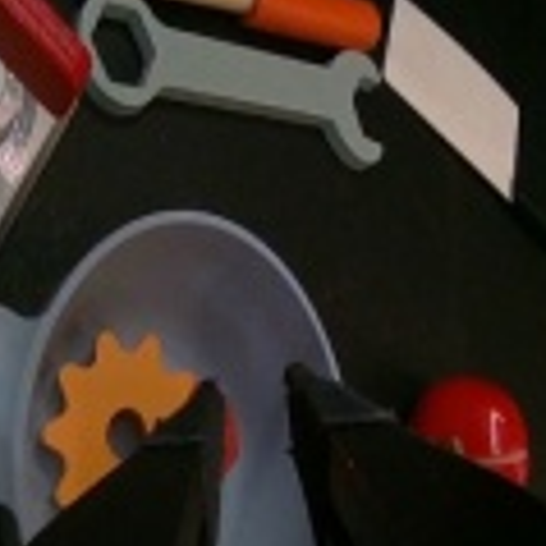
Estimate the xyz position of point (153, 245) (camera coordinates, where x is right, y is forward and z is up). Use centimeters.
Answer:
(-3.8, 22.5, 0.6)

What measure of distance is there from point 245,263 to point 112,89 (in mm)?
79

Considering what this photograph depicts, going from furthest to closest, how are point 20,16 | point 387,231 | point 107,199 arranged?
point 387,231
point 107,199
point 20,16

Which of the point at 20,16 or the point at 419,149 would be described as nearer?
the point at 20,16

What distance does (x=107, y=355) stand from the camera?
23.6 cm

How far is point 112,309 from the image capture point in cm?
24.0

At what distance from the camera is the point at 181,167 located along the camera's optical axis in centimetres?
29.5

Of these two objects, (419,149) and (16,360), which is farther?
(419,149)

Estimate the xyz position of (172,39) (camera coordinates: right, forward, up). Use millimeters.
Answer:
(-41, 289, 70)

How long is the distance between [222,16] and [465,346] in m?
0.182

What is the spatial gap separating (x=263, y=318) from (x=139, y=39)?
10.2 cm

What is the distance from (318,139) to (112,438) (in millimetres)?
157

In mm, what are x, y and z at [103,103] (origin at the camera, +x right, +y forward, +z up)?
(-65, 274, 49)

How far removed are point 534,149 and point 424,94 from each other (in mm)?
99

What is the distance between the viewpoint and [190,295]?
249 millimetres

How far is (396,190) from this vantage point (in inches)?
14.61

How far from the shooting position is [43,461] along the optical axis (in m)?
0.225

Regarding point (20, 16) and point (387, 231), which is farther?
point (387, 231)

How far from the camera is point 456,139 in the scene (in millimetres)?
404

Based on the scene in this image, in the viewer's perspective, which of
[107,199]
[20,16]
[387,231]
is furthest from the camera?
[387,231]

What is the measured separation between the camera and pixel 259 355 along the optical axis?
258 mm

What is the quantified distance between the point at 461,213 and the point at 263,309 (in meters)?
0.186

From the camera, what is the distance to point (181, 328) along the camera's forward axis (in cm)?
25.6
